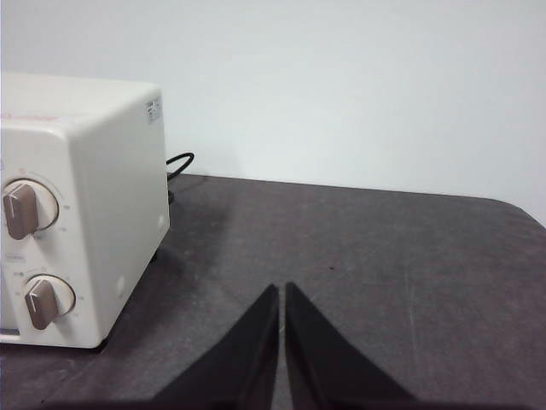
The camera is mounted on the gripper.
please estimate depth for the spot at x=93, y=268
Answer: Close to 28.3 cm.
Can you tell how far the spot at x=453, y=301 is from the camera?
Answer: Estimated at 44.8 cm.
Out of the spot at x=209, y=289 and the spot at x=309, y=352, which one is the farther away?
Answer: The spot at x=209, y=289 is further away.
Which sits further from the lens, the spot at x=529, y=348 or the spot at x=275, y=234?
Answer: I'd go with the spot at x=275, y=234.
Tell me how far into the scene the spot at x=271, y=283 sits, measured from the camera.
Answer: 45.3 cm, roughly.
